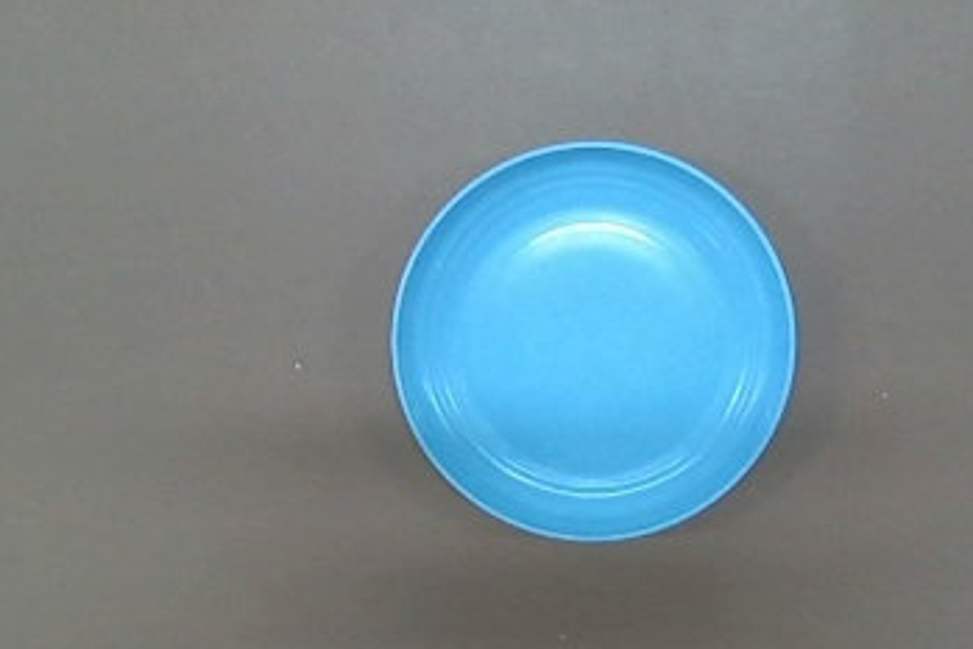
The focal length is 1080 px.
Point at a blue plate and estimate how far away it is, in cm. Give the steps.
Position in the image: (592, 343)
Edges: (452, 199), (736, 483)
Span in the image = sqrt((736 - 452)^2 + (483 - 199)^2) = 402 px
True span ≈ 19.8 cm
Depth = focal length * true span / span in the image = 1080 * 19.8 / 402 = 53.2 cm
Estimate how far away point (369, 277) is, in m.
0.55
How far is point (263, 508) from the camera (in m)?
0.58
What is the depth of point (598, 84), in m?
0.53
